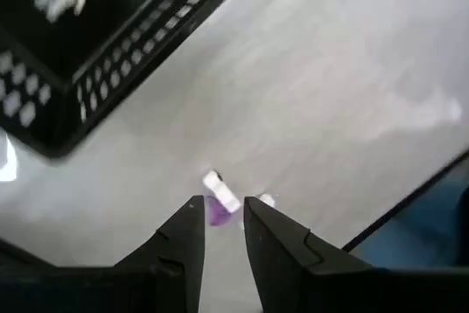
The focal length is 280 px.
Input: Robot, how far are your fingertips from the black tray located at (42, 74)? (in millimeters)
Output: Something like 115 millimeters.
